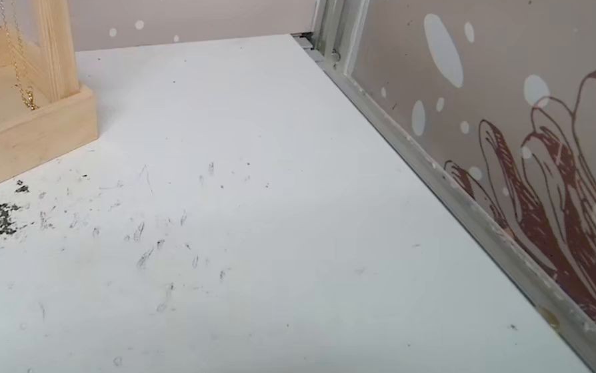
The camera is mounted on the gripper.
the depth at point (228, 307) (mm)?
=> 236 millimetres
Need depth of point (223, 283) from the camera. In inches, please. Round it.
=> 10 inches
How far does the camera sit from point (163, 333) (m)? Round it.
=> 0.22 metres
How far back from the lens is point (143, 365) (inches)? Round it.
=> 8 inches
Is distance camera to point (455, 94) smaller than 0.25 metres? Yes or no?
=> no
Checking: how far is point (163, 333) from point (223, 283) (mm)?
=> 43 millimetres
